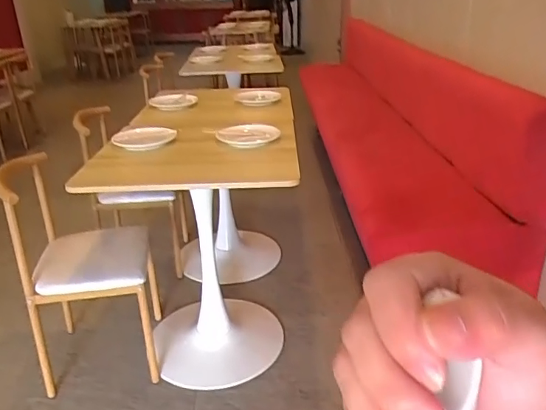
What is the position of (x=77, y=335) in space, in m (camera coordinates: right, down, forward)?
(-0.677, 0.453, 1.735)

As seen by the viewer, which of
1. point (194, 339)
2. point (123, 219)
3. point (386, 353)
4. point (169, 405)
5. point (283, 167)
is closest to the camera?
point (386, 353)

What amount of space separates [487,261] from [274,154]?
2.309ft

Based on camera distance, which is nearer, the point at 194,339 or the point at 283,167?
the point at 283,167

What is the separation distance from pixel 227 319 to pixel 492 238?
88.3cm

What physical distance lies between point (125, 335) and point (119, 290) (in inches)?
16.56

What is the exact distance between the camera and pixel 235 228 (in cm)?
212.0

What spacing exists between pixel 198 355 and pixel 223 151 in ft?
2.185

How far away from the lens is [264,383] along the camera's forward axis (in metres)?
1.547

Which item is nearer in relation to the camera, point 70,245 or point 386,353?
point 386,353

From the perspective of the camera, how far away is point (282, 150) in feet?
4.584

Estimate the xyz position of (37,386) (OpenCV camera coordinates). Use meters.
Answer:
(-0.721, 0.558, 1.540)

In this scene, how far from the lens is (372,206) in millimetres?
1594

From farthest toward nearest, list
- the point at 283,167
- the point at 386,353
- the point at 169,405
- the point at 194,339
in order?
the point at 194,339 > the point at 169,405 > the point at 283,167 > the point at 386,353

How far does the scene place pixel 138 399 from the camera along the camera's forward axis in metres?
1.515

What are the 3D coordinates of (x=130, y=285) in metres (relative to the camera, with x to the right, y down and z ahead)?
(-0.396, 0.222, 1.391)

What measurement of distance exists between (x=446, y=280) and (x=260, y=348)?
1535 mm

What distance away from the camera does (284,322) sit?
1.785 meters

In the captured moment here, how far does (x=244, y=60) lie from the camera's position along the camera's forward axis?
8.925 feet

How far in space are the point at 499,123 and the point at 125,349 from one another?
1.404 metres

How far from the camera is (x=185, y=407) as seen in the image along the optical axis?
4.836 feet

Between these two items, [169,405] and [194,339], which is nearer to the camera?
[169,405]

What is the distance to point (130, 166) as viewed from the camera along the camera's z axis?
1305 millimetres
